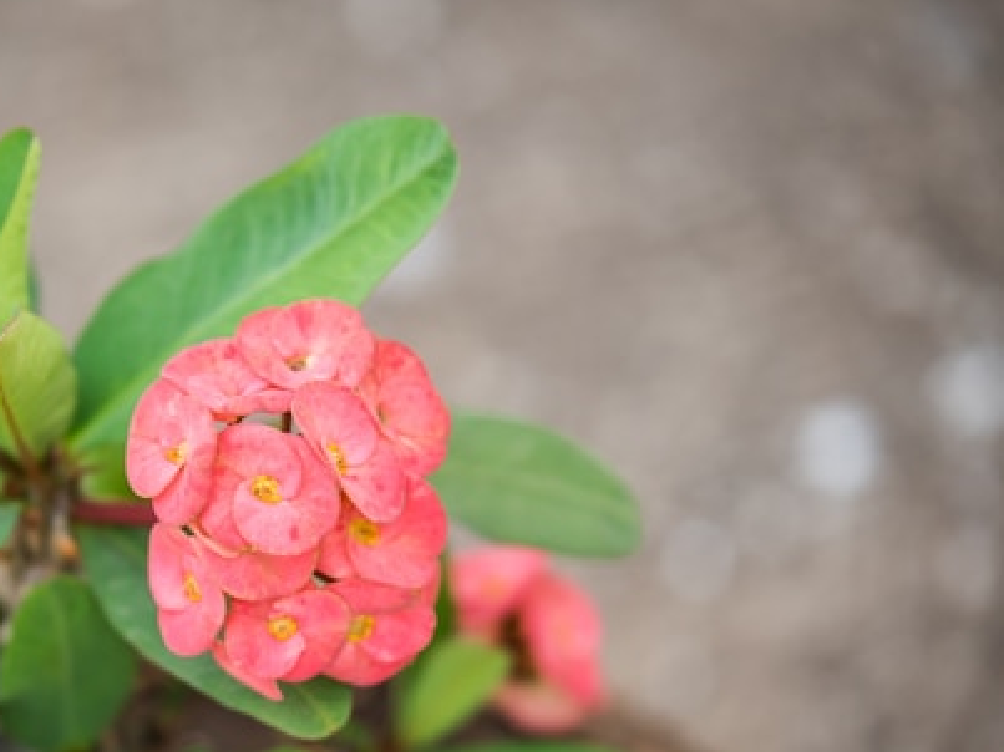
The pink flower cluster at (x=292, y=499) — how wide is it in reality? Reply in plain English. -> About 0.054 m.
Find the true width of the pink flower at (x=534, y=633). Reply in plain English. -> Roughly 0.027 m.
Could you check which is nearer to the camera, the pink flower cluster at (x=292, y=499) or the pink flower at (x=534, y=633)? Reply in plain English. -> The pink flower cluster is closer to the camera.
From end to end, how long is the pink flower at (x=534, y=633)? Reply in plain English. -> I'd put the pink flower at (x=534, y=633) at 0.039 m.
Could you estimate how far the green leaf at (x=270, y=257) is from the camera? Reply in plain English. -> Looks like 0.409 m.
